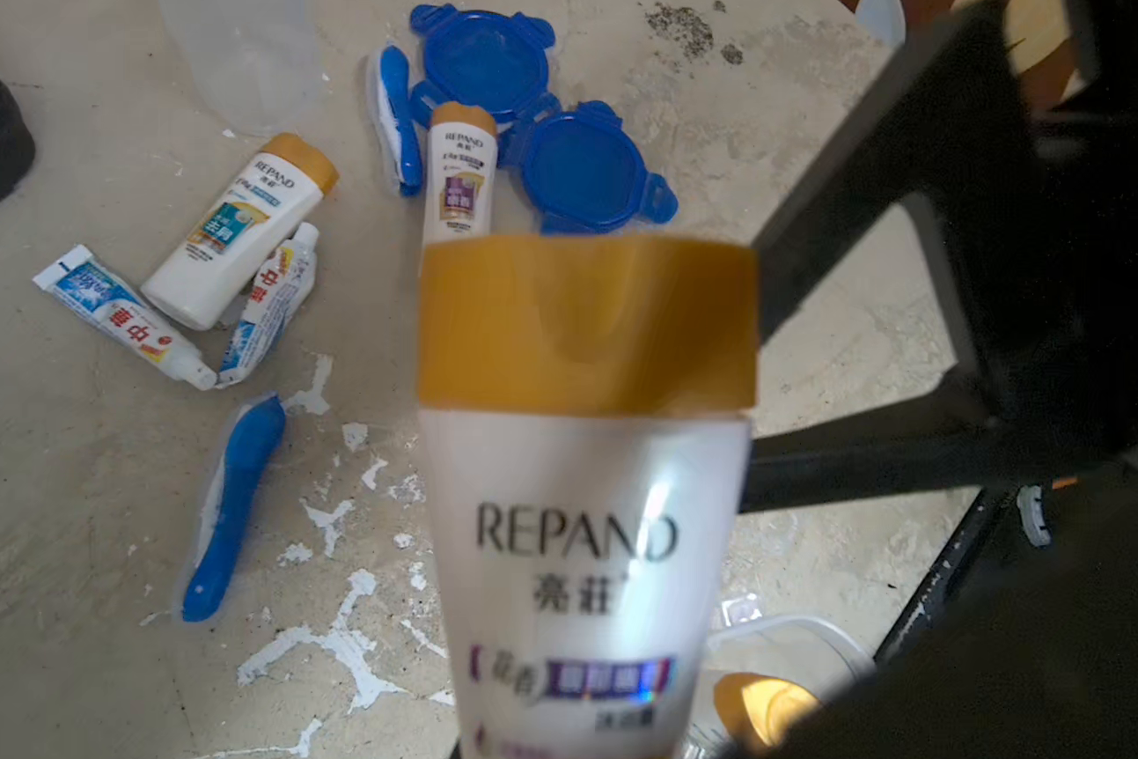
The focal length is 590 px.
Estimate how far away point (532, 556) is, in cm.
6.2
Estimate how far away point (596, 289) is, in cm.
6.1
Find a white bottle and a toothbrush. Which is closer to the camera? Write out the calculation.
White bottle: pixel (288, 177), depth: about 33.1 cm
Toothbrush: pixel (259, 426), depth: about 29.4 cm
Compare the depths: 29.4 < 33.1
Closer to the camera: toothbrush
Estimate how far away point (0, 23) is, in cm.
35.4
